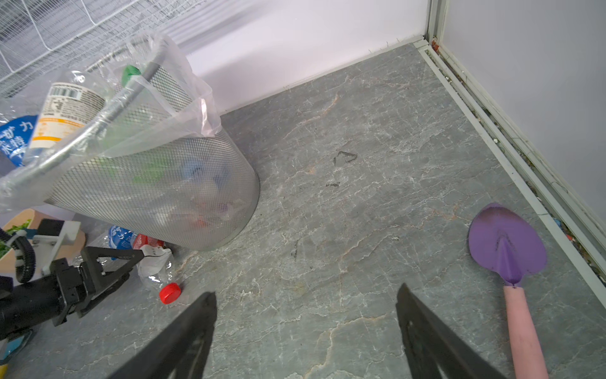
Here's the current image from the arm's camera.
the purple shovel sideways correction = right 10 in
